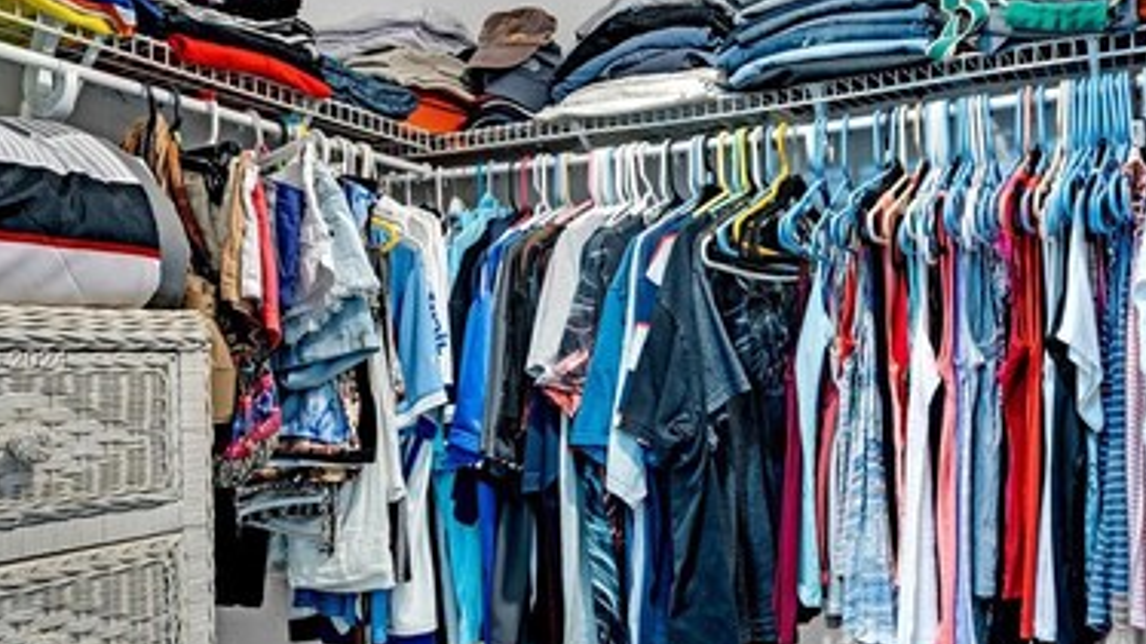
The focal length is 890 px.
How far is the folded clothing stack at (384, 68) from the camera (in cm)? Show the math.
Opposite edges: (315, 46), (473, 46)
True size ~ 34.9 cm
Apparent size = 473 - 315 = 158 px
Distance = focal length * true size / apparent size = 890 * 34.9 / 158 = 196.6 cm
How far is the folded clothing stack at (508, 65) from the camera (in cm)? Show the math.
Opposite edges: (514, 7), (514, 121)
True size ~ 26.0 cm
Apparent size = 121 - 7 = 114 px
Distance = focal length * true size / apparent size = 890 * 26.0 / 114 = 203.0 cm
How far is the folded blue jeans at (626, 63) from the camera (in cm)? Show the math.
Opposite edges: (557, 76), (721, 39)
True size ~ 34.2 cm
Apparent size = sqrt((721 - 557)**2 + (76 - 39)**2) = 168 px
Distance = focal length * true size / apparent size = 890 * 34.2 / 168 = 181.2 cm
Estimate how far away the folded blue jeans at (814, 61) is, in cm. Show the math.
Opposite edges: (725, 77), (929, 43)
True size ~ 36.0 cm
Apparent size = sqrt((929 - 725)**2 + (77 - 43)**2) = 207 px
Distance = focal length * true size / apparent size = 890 * 36.0 / 207 = 154.8 cm
